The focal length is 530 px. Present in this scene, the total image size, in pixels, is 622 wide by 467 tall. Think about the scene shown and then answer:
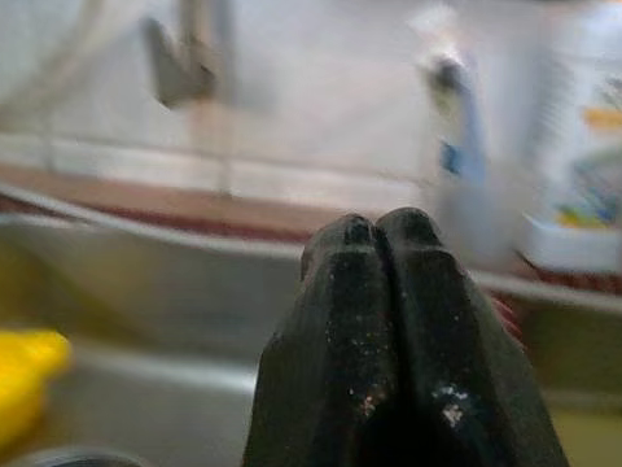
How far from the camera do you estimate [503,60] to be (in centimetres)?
43.5

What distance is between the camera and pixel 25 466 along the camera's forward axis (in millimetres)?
366

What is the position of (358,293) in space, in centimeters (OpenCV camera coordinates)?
(0.6, 0.8, 6.7)

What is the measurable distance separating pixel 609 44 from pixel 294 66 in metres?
0.254

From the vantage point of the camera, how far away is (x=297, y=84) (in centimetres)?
47.3

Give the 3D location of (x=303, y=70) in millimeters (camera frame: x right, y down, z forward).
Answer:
(-7, -149, 468)

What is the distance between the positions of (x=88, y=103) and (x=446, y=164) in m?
0.353

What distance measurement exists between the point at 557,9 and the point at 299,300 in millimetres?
443

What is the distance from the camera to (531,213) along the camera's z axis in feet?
1.338

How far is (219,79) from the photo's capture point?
18.94 inches

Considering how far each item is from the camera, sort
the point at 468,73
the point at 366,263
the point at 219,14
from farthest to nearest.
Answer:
the point at 219,14
the point at 468,73
the point at 366,263

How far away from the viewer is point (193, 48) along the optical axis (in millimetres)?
433

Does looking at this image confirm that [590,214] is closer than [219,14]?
Yes

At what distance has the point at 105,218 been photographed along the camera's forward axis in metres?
0.460

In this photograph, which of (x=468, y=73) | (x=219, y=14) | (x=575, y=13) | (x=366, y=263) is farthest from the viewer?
(x=219, y=14)

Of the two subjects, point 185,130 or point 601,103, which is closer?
point 601,103

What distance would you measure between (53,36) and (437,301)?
1.750ft

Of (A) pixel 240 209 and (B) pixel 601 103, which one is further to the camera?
(A) pixel 240 209

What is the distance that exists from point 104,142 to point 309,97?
0.215 metres

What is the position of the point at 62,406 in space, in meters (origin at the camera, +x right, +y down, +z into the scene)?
(-0.214, 0.149, 0.462)

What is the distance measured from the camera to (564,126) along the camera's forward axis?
38.4 cm

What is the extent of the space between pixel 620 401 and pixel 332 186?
1.008 ft

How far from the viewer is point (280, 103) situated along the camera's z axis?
483 millimetres
